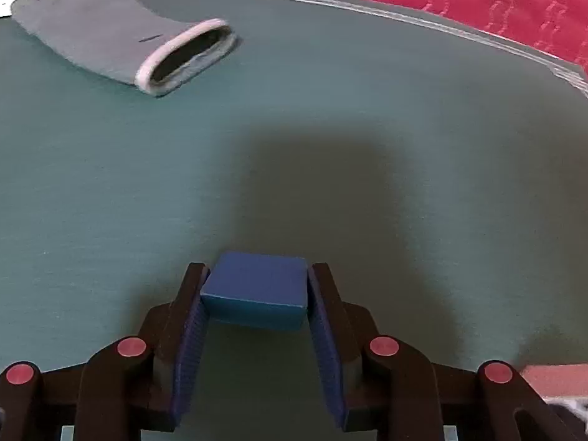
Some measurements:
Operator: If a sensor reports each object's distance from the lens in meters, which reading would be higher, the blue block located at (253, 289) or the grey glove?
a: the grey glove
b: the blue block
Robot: a
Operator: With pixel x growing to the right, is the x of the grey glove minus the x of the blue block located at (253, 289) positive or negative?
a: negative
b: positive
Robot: a
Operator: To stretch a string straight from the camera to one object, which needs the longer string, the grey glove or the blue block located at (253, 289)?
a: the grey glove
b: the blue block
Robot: a
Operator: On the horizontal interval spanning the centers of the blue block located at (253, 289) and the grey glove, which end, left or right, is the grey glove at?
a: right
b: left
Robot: b
